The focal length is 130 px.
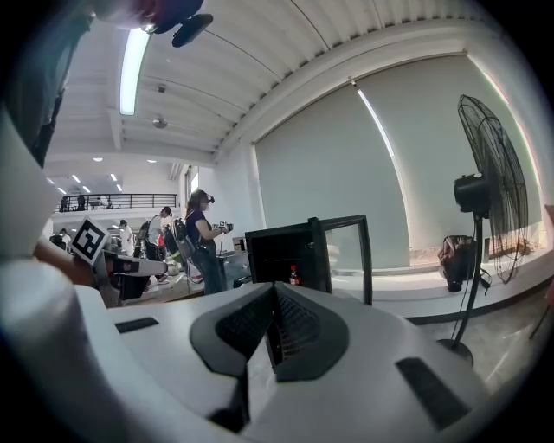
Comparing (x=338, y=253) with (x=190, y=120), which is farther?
(x=190, y=120)

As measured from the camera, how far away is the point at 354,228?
2.060ft

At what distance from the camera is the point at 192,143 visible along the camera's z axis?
2176 mm

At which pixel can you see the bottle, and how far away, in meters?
[294, 275], 0.660 meters

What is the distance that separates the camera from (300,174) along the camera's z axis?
159.5 cm

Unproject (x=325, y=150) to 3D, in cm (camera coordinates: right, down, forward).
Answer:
(55.5, -78.1, 135.2)

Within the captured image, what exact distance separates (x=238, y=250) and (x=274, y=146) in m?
1.71

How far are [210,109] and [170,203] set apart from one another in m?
6.66

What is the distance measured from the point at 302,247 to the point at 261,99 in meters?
2.18

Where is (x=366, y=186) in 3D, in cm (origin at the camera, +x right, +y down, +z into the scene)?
(87.1, -31.2, 111.9)

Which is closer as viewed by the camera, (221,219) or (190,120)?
(190,120)

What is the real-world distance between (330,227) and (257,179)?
5.983ft

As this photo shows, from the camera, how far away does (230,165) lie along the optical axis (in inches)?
91.52

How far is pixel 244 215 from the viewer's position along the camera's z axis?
6.809 feet

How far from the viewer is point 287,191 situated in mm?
1749

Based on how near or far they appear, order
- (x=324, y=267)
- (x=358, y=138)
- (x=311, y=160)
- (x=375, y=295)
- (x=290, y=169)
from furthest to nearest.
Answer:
1. (x=290, y=169)
2. (x=311, y=160)
3. (x=358, y=138)
4. (x=375, y=295)
5. (x=324, y=267)

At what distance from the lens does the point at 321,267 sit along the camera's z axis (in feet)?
1.59

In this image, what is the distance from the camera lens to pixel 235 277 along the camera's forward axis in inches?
59.42
